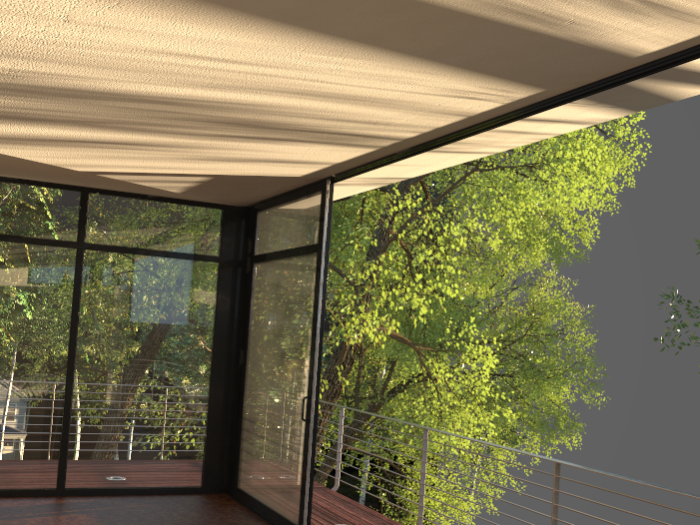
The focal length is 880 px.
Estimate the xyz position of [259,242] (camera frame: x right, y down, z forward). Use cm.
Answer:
(-75, -17, 739)

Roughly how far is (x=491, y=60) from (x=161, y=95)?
1173 millimetres

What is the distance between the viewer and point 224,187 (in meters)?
6.22

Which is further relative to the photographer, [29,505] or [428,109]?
[29,505]

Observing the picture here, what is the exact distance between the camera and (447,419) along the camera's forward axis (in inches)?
485

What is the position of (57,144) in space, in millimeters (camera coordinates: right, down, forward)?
(-1314, -531, 4065)

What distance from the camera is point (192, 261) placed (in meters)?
7.59

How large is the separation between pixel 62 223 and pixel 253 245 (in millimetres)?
1525

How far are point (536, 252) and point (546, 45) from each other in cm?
1463

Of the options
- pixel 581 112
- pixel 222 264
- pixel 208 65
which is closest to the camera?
pixel 208 65

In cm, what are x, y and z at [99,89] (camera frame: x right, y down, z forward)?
(-84, -58, 305)

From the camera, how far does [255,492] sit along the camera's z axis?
688 cm

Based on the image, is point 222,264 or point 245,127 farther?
point 222,264

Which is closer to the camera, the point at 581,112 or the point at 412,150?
the point at 581,112

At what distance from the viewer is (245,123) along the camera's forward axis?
385cm

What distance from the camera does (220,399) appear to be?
25.0 feet

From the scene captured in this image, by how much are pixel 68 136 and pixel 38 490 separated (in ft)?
13.5

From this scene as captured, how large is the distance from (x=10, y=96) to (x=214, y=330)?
471cm

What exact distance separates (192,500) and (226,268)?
1.96 meters

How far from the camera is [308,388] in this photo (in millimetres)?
6018

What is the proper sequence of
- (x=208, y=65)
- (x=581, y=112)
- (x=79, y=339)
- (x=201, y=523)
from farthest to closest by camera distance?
(x=79, y=339)
(x=201, y=523)
(x=581, y=112)
(x=208, y=65)

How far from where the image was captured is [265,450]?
6.75 meters

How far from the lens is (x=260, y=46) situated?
8.65ft
